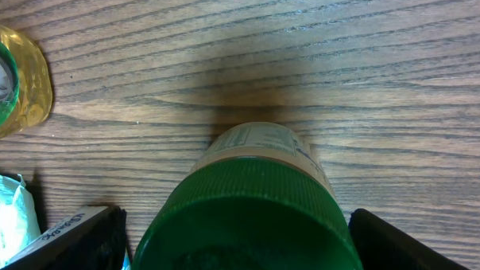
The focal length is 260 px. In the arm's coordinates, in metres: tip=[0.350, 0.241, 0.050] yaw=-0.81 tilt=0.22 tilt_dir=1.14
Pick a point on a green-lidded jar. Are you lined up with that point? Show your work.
Green-lidded jar: pixel (250, 216)
Going straight down, the gripper lands at: (252, 164)
Gap right in the picture ~ 0.004 m
Gap up in the picture ~ 0.018 m (as if seen from straight overhead; perspective puts the point's pixel below the landing spot)
Picture right, in the arm's axes = (cos(yaw), sin(yaw)) = (cos(-0.81), sin(-0.81)) = (0.689, -0.724)
Picture up, in the arm's axes = (-sin(yaw), cos(yaw)) = (0.724, 0.689)
Move = gap right * picture right + gap up * picture up = 0.004 * (0.689, -0.724) + 0.018 * (0.724, 0.689) = (0.016, 0.010) m
Target = tip + move = (0.350, 0.241) + (0.016, 0.010) = (0.366, 0.251) m
Distance to move = sqrt(0.016**2 + 0.010**2) = 0.019 m
Lined up (within 0.02 m)? 0.019 < 0.02, so yes
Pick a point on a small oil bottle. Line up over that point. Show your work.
Small oil bottle: pixel (21, 80)
Going straight down, the gripper lands at: (252, 164)
Gap right in the picture ~ -0.120 m
Gap up in the picture ~ 0.048 m
Picture right, in the arm's axes = (cos(yaw), sin(yaw)) = (cos(-0.81), sin(-0.81)) = (0.689, -0.724)
Picture up, in the arm's axes = (-sin(yaw), cos(yaw)) = (0.724, 0.689)
Move = gap right * picture right + gap up * picture up = -0.120 * (0.689, -0.724) + 0.048 * (0.724, 0.689) = (-0.048, 0.120) m
Target = tip + move = (0.350, 0.241) + (-0.048, 0.120) = (0.302, 0.361) m
Distance to move = sqrt((-0.048)**2 + 0.120**2) = 0.129 m
Lined up before moving (within 0.02 m)? 0.129 >= 0.02, so no
